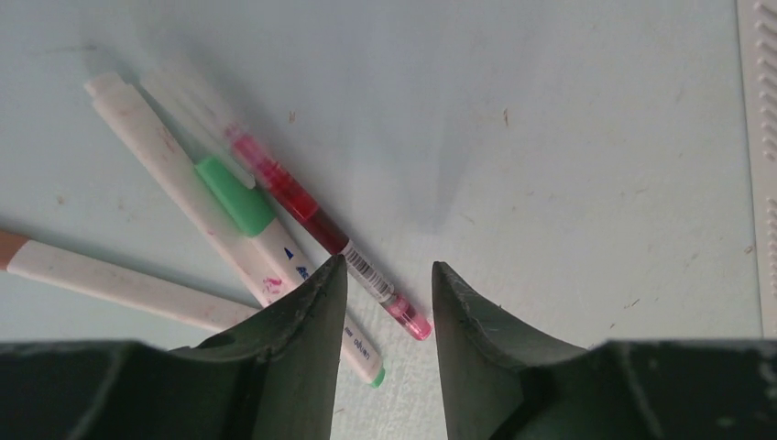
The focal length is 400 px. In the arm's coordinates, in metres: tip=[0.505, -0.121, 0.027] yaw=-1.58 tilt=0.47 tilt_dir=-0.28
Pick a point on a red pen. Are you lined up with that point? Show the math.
Red pen: at (293, 197)
Going straight down, the gripper lands at: (383, 254)
Error right in the picture ≈ -0.031 m
Error up in the picture ≈ 0.029 m
Picture right, in the arm's axes = (cos(yaw), sin(yaw)) = (cos(-1.58), sin(-1.58)) = (-0.009, -1.000)
Picture up, in the arm's axes = (-sin(yaw), cos(yaw)) = (1.000, -0.009)
Move = error right × picture right + error up × picture up = -0.031 × (-0.009, -1.000) + 0.029 × (1.000, -0.009) = (0.029, 0.031) m
Target = tip + move = (0.505, -0.121) + (0.029, 0.031) = (0.534, -0.090) m
Distance to move = √(0.029² + 0.031²) = 0.042 m
Lined up (within 0.02 m)? 0.042 ≥ 0.02, so no
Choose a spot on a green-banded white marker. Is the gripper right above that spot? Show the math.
Green-banded white marker: at (229, 205)
Going straight down, the gripper lands at: (383, 254)
Error right in the picture ≈ -0.052 m
Error up in the picture ≈ 0.029 m
Picture right, in the arm's axes = (cos(yaw), sin(yaw)) = (cos(-1.58), sin(-1.58)) = (-0.009, -1.000)
Picture up, in the arm's axes = (-sin(yaw), cos(yaw)) = (1.000, -0.009)
Move = error right × picture right + error up × picture up = -0.052 × (-0.009, -1.000) + 0.029 × (1.000, -0.009) = (0.029, 0.052) m
Target = tip + move = (0.505, -0.121) + (0.029, 0.052) = (0.534, -0.069) m
Distance to move = √(0.029² + 0.052²) = 0.060 m
Lined up (within 0.02 m)? 0.060 ≥ 0.02, so no
